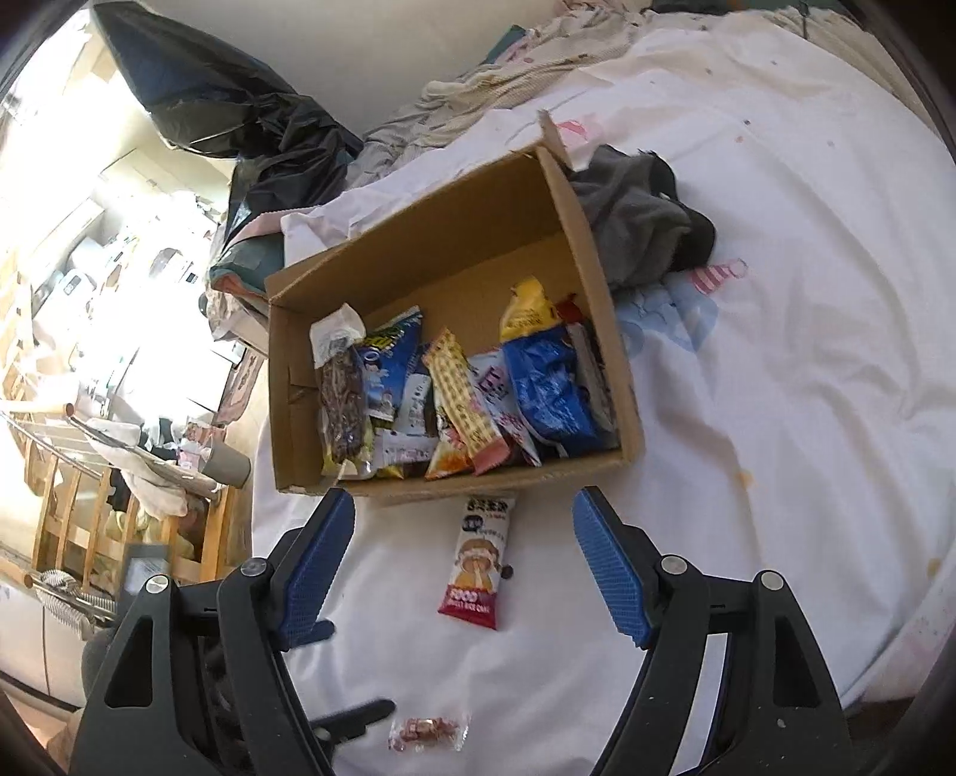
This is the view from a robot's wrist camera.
the blue packet @ [386, 354] aperture needed: 4.9 cm
closest between the blue packet @ [386, 354] and the grey cloth @ [639, 227]: The grey cloth
the grey cloth @ [639, 227] to the box @ [453, 254] dist: 15.2 cm
